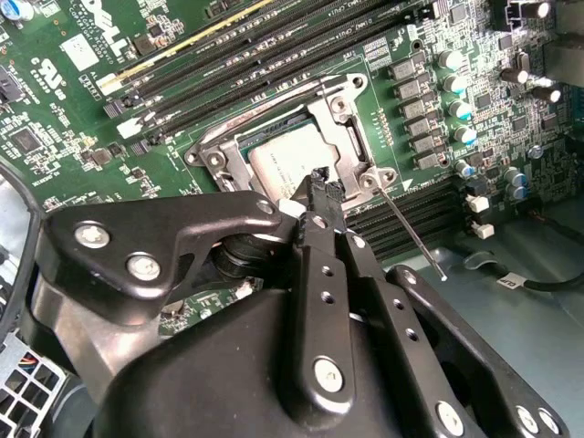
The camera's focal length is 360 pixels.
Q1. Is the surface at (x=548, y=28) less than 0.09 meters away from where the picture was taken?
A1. no

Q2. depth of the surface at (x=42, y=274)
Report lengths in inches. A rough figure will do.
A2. approx. 3 inches

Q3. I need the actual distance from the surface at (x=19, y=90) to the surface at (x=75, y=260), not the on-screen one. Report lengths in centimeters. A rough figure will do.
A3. approx. 16 centimeters

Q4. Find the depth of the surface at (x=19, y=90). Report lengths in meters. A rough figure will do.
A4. approx. 0.17 meters

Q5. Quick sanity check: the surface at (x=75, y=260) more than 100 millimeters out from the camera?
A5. no

